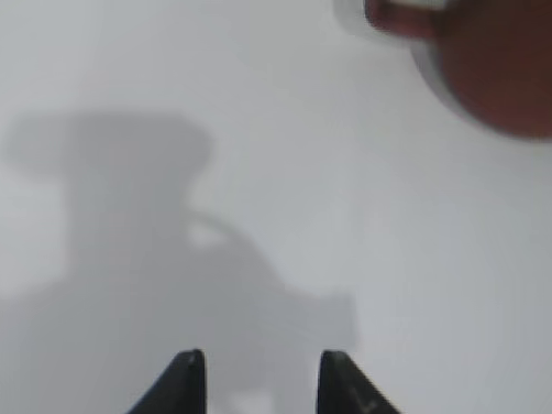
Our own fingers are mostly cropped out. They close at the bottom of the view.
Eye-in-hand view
jaw alignment to the mug: Right by 93 mm and up by 68 mm
fingertips to the mug along approach axis: 108 mm
